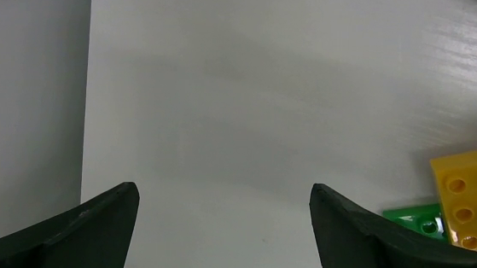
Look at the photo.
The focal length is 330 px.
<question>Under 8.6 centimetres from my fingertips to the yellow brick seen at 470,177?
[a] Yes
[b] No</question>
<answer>[b] No</answer>
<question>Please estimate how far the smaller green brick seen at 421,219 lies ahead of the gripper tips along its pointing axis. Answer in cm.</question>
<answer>1.1 centimetres</answer>
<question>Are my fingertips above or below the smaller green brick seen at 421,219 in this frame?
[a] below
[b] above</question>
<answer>[b] above</answer>
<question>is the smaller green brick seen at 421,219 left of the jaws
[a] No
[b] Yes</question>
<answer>[a] No</answer>
